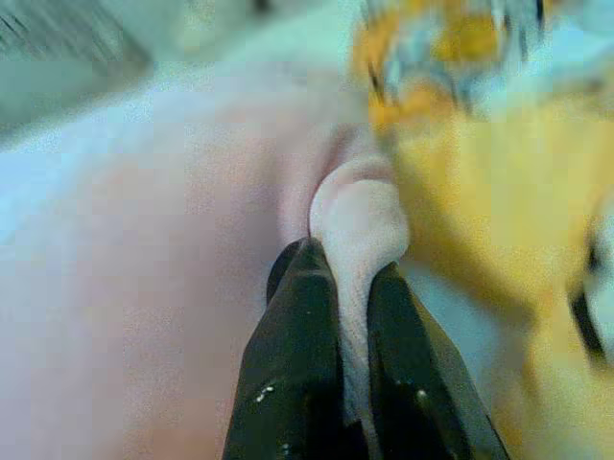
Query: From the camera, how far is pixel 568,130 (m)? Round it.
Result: 0.21 m.
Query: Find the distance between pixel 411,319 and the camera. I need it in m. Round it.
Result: 0.06 m.
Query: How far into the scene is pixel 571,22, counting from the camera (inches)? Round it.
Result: 13 in.
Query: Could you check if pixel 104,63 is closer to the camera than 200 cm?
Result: Yes.
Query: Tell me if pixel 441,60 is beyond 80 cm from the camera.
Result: No.
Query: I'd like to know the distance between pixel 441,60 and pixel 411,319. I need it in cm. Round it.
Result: 37 cm.
